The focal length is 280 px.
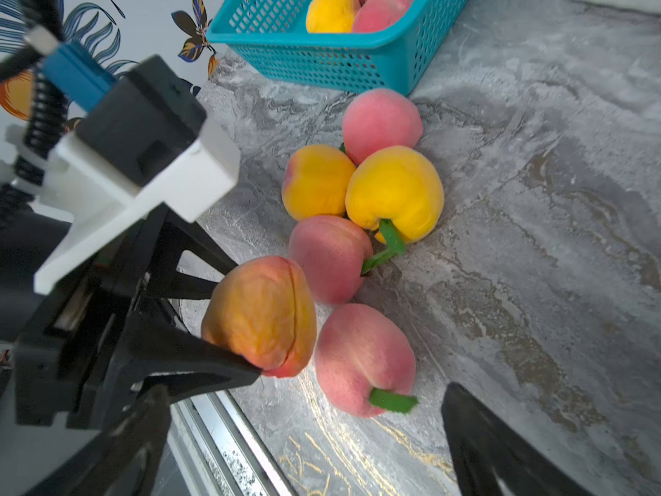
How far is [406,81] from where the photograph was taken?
0.31 m

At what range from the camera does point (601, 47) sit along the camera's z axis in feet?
0.86

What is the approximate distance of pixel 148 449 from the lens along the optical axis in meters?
0.08

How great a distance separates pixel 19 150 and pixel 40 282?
0.04 metres

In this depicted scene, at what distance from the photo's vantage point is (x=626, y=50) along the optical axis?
0.832ft

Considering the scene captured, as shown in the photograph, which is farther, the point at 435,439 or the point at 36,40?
the point at 435,439

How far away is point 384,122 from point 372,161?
0.05 meters

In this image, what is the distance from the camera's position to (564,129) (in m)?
0.25

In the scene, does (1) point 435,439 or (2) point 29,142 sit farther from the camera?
(1) point 435,439

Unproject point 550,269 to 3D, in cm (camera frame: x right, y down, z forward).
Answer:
(16.6, 1.5, 22.5)

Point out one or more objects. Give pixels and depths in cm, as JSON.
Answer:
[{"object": "pink peach", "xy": [363, 356], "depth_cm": 17.9}]

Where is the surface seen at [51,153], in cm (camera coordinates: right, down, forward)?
(-9.3, -2.9, 8.4)

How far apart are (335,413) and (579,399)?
173 millimetres

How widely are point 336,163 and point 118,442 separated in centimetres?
24.6

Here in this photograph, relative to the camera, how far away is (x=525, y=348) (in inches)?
8.47

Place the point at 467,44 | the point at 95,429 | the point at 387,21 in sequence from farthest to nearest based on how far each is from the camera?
the point at 467,44 > the point at 387,21 > the point at 95,429

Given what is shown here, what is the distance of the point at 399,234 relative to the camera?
240 millimetres

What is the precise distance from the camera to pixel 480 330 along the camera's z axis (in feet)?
0.75
